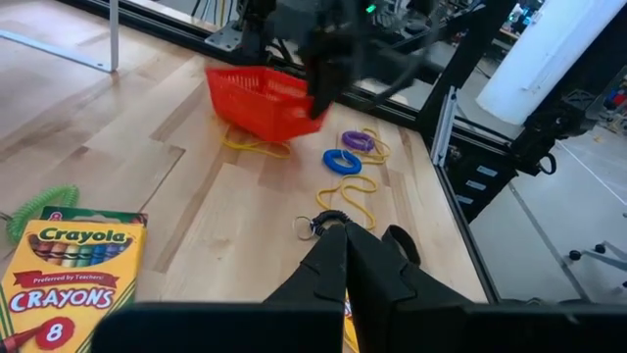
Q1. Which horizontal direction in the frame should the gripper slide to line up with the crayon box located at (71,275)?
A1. left

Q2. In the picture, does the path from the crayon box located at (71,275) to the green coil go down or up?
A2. up

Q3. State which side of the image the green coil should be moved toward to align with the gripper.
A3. right

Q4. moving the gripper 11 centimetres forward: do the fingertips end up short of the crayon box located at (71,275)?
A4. nope

